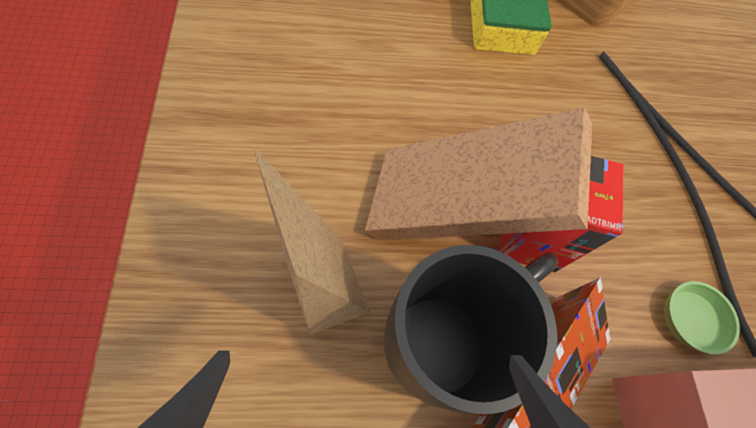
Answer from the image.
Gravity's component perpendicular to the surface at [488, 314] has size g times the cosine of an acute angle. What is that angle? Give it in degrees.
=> 85
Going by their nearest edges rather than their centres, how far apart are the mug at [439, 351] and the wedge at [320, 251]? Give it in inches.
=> 0.6
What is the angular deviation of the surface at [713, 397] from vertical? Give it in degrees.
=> 90
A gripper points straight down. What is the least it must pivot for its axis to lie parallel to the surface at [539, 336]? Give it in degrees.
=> 0
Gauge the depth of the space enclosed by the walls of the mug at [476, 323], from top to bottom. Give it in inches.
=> 3.4
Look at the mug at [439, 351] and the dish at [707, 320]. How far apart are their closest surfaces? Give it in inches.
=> 4.4
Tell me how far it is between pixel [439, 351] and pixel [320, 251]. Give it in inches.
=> 4.8
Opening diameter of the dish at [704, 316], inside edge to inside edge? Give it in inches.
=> 1.9
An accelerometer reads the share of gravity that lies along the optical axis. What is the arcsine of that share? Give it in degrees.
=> 66
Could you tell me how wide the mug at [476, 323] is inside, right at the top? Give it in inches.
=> 2.8
